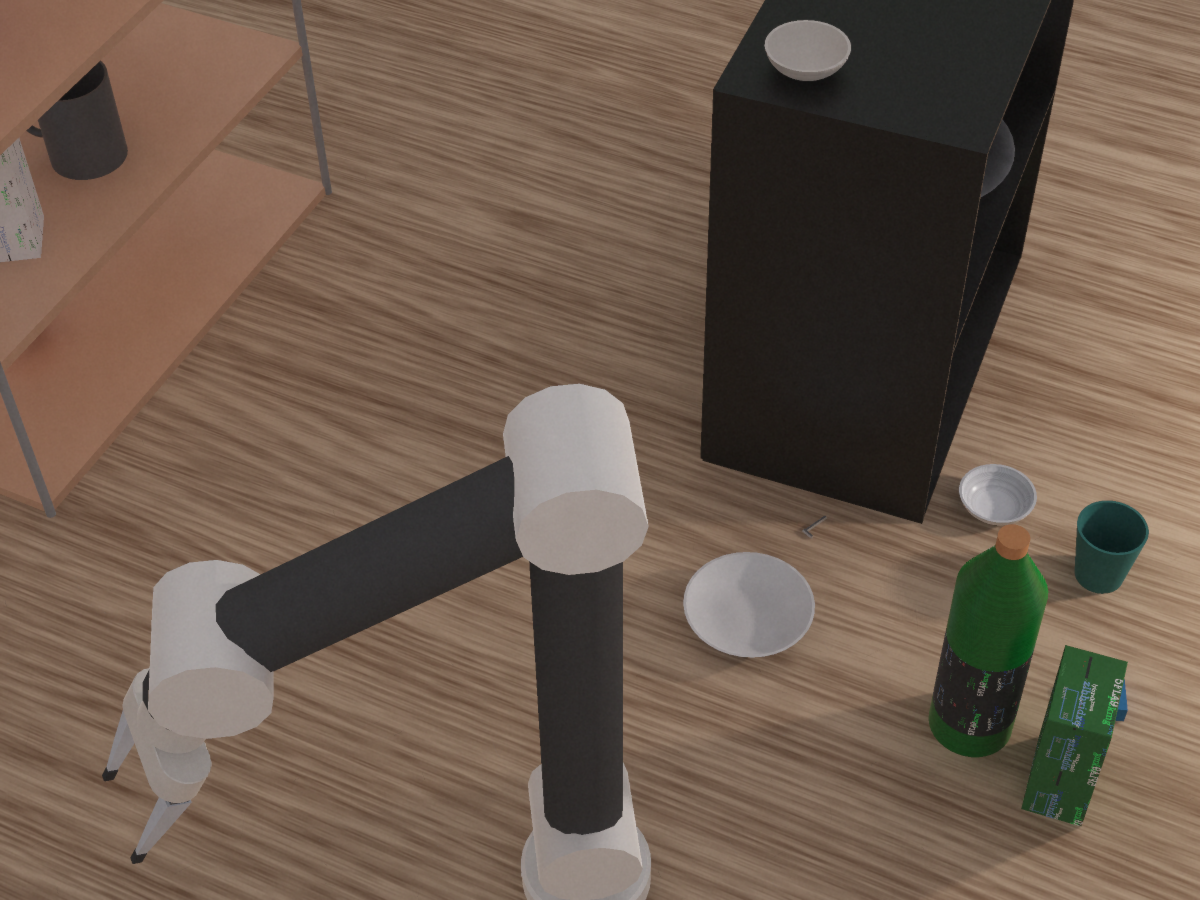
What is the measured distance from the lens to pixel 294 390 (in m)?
2.311

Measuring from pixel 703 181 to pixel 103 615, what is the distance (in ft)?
3.312

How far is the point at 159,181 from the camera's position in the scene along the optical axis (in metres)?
2.201

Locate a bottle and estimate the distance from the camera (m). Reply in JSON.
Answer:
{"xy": [988, 646], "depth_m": 1.800}

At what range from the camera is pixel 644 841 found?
1847 millimetres

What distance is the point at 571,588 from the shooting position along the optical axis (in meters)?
1.445

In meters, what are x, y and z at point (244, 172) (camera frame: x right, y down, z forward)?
(-0.490, -0.382, 2.569)

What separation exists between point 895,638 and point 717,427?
0.323 metres

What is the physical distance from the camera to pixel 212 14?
2840 millimetres

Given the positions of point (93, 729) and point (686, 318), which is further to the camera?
point (686, 318)

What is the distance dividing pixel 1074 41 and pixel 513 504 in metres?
1.702

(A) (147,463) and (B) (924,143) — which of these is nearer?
(B) (924,143)

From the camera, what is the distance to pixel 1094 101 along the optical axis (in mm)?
2662

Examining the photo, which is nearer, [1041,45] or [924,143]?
[924,143]

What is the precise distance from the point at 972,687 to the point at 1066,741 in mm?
109

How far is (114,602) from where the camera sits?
6.882 feet

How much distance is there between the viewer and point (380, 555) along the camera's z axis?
1415 millimetres

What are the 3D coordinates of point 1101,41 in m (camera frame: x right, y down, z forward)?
(0.741, -0.604, 2.756)
